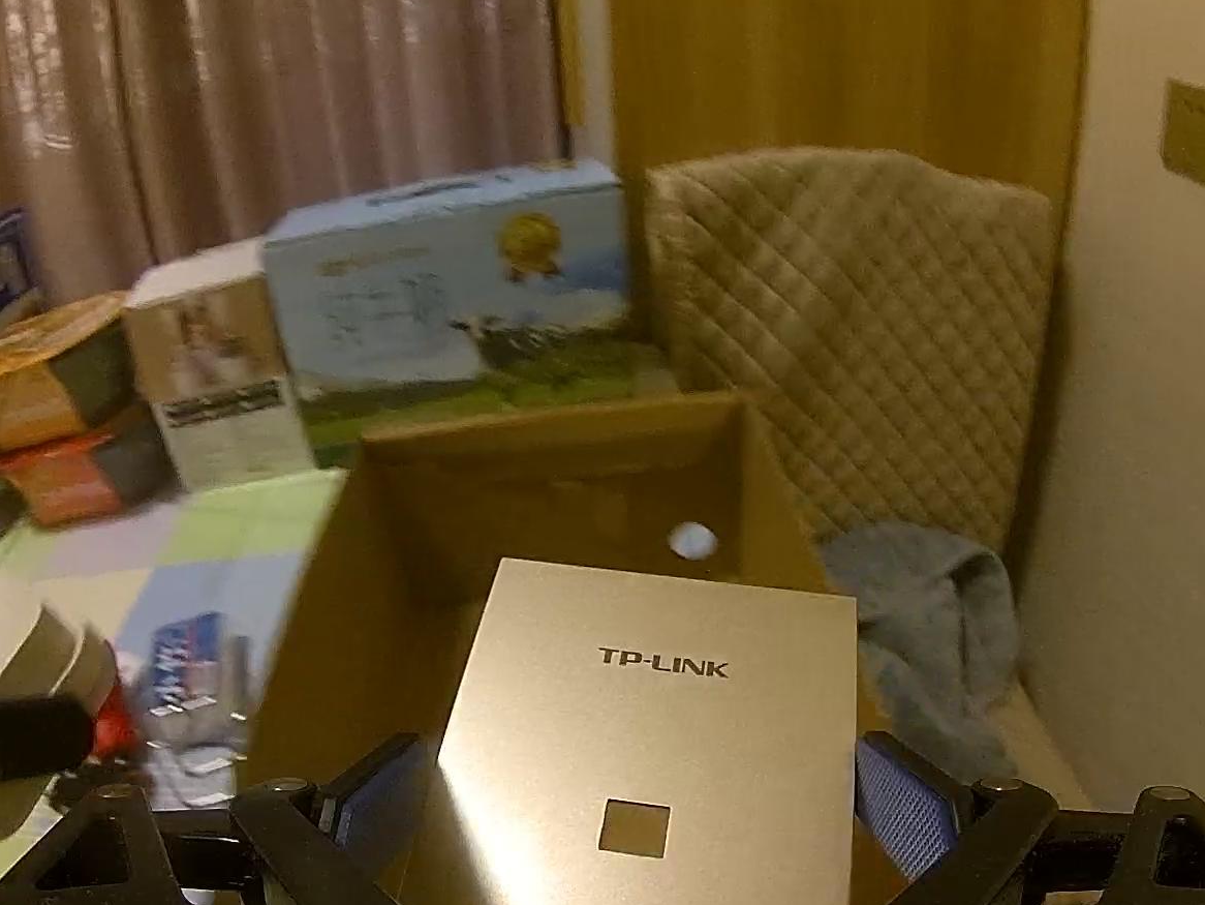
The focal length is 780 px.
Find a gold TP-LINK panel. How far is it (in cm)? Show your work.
Position in the image: (655, 753)
Edges: (441, 742), (852, 789)
Apparent size = sqrt((852 - 441)^2 + (789 - 742)^2) = 414 px
Real size: about 7.4 cm
Depth = focal length * real size / apparent size = 780 * 7.4 / 414 = 13.9 cm
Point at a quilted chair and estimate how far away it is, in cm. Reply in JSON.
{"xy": [852, 329], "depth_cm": 68.8}
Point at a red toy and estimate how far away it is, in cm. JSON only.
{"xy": [118, 732], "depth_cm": 36.3}
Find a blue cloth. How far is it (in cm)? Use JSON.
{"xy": [934, 629], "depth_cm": 72.8}
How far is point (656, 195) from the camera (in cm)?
60.1
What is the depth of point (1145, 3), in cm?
46.6
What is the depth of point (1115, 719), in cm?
73.2
